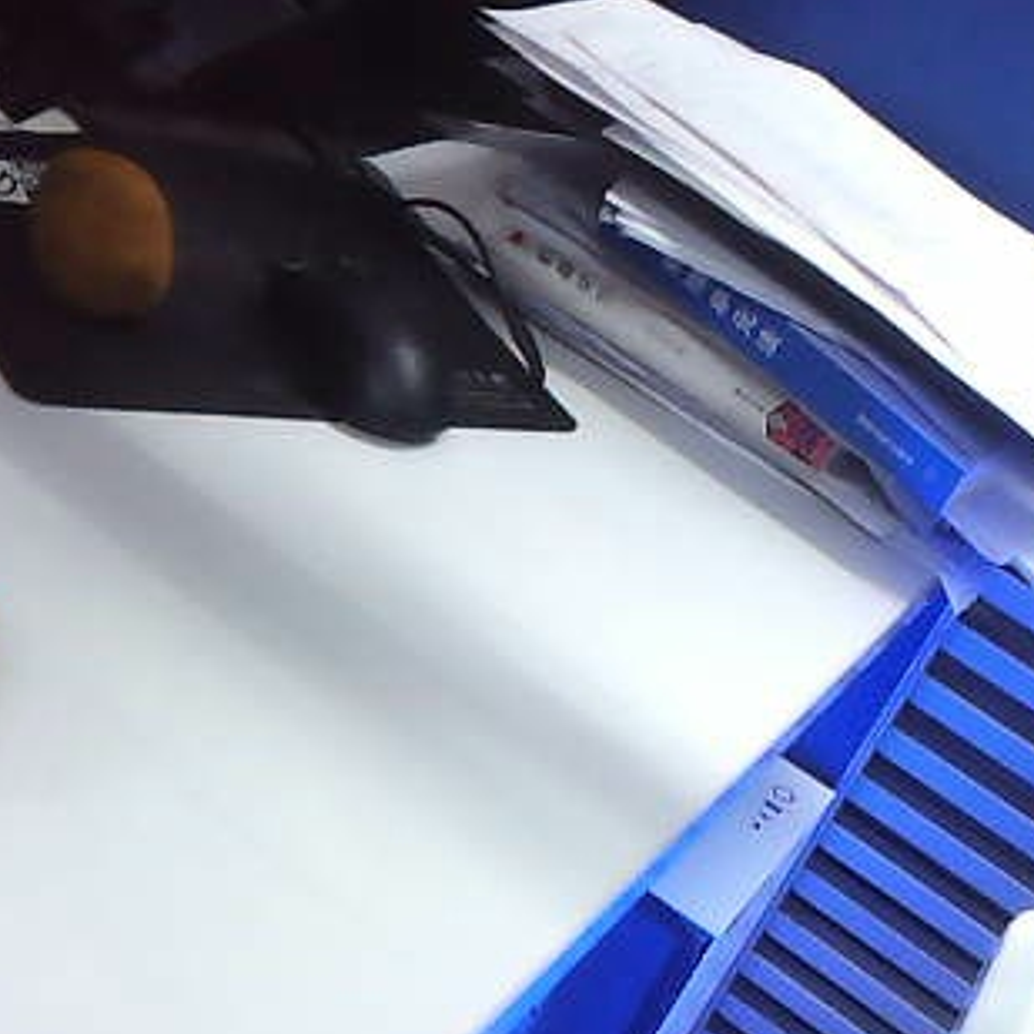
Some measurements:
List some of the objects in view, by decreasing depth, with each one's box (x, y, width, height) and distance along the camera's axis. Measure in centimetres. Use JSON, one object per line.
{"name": "blue book", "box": [602, 221, 375, 304], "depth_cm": 72.4}
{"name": "black computer mouse", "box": [264, 258, 184, 184], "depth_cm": 63.7}
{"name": "orange brown round object", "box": [27, 147, 147, 171], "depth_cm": 58.2}

